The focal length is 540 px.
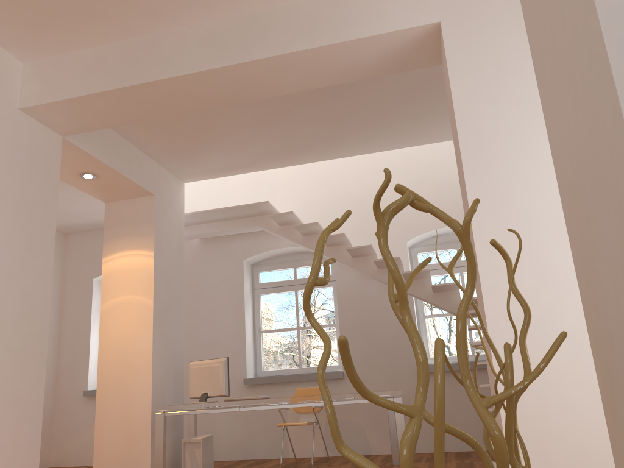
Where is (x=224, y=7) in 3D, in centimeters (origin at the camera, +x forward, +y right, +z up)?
(376, -61, 158)

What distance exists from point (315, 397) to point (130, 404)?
1960 millimetres

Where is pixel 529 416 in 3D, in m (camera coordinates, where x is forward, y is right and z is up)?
(2.74, 1.10, -0.92)

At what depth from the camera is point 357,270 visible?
656 cm

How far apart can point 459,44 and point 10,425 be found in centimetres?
387

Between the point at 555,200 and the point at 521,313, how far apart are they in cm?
66

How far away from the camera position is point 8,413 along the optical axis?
3.65 meters

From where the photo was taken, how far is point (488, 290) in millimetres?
2943

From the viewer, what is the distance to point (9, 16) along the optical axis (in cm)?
371

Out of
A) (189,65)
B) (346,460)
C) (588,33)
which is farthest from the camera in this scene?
(346,460)

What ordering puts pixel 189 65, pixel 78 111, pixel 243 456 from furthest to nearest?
pixel 243 456, pixel 78 111, pixel 189 65

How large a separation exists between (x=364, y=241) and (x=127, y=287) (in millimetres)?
3104

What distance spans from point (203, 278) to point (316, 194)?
2014mm

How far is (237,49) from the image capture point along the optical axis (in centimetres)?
376

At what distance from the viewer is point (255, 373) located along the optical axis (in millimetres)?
7517

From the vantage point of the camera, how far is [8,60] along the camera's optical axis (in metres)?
4.07

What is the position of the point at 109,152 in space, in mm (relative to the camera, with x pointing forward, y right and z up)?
(5234, -1962, 788)

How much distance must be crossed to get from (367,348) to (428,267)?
1.38 metres

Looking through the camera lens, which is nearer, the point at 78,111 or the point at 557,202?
the point at 557,202

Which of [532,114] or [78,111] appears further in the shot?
[78,111]

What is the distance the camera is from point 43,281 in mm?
4136

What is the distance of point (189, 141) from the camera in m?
5.69

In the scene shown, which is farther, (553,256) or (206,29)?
(206,29)
